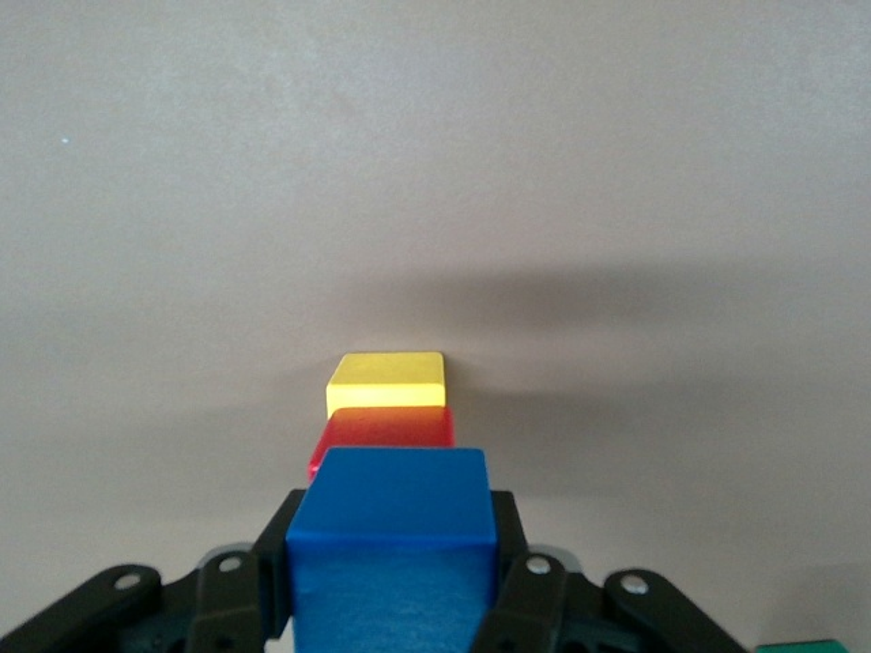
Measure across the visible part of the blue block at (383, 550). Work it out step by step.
True size: about 4.9 cm
Opposite edges: (287, 550), (497, 550)
Size in pixels = 497 - 287 = 210 px
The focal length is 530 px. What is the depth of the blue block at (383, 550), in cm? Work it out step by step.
Distance = focal length * true size / size in pixels = 530 * 4.9 / 210 = 12.4 cm
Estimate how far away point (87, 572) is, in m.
0.296
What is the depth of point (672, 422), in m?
0.276
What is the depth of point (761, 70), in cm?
23.4
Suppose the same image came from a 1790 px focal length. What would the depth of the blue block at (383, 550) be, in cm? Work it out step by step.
Distance = focal length * true size / size in pixels = 1790 * 4.9 / 210 = 41.8 cm
